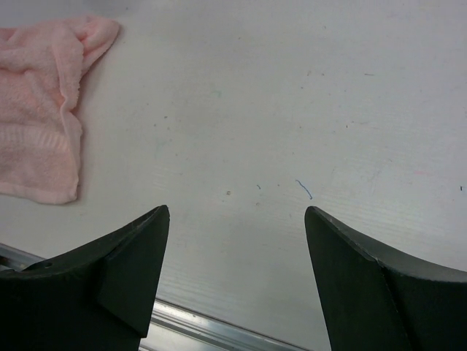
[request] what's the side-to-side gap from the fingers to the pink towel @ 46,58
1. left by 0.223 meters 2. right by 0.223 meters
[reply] 1. left by 0.223 meters
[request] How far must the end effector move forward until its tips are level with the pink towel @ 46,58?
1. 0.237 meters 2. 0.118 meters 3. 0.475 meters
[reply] 1. 0.237 meters
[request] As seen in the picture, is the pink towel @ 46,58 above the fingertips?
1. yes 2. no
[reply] 1. yes
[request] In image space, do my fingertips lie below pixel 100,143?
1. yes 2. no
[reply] 1. yes
